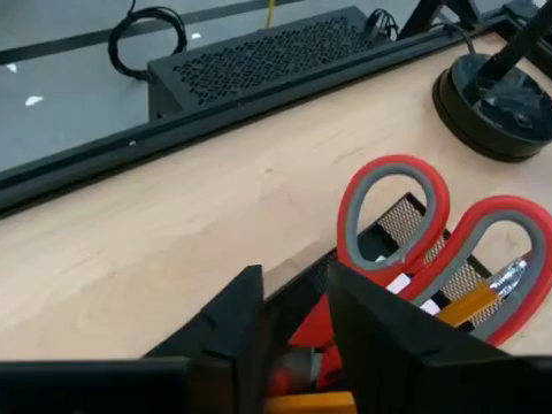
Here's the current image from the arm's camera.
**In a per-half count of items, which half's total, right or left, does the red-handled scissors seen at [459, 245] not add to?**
left

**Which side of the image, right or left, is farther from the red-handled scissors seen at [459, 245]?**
left

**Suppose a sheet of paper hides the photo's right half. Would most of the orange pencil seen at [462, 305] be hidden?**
yes

